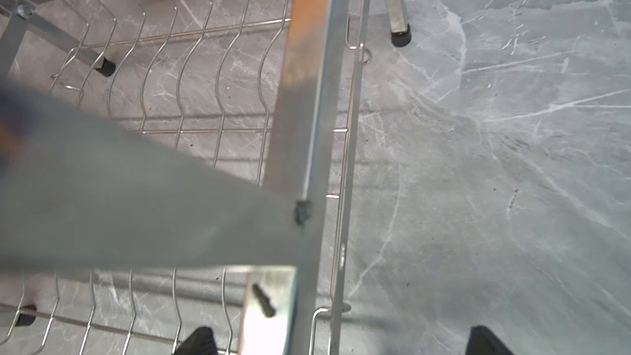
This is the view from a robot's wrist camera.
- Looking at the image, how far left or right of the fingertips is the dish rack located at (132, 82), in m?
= 0.223 to the left
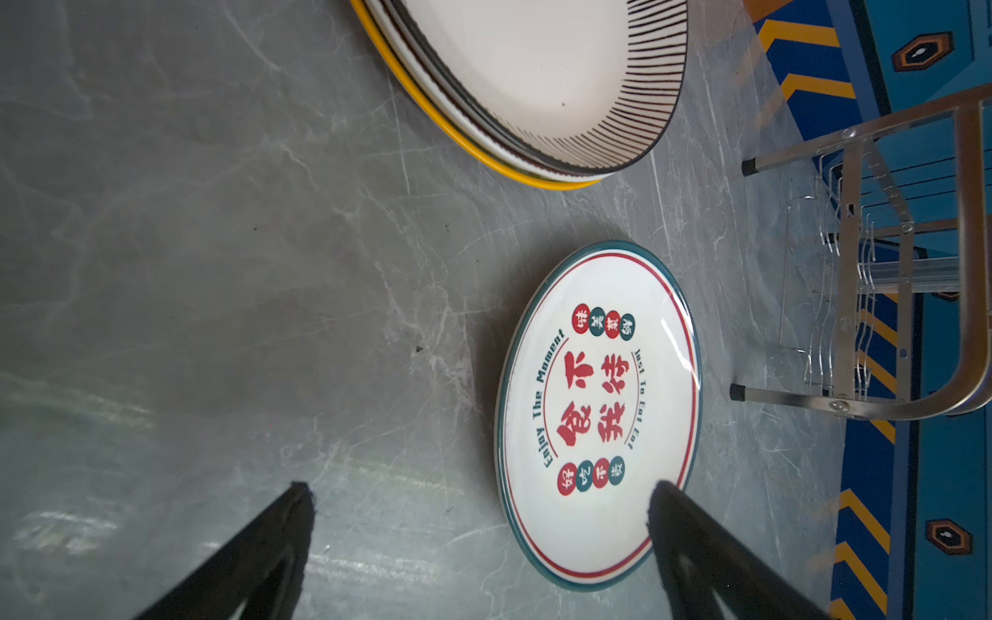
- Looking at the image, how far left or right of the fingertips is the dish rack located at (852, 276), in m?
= 0.319 to the right
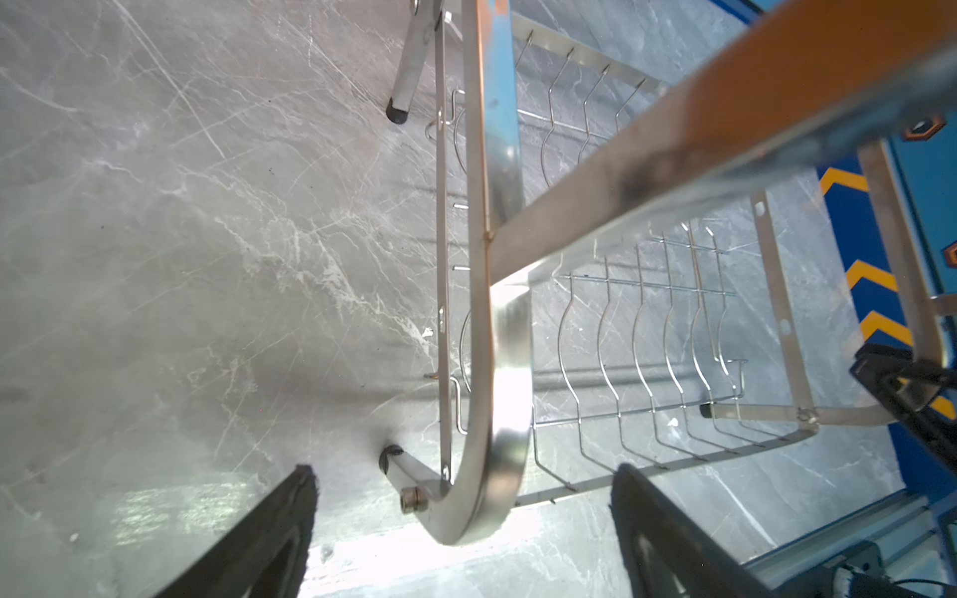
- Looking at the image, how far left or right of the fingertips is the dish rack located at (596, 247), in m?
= 0.032 to the right
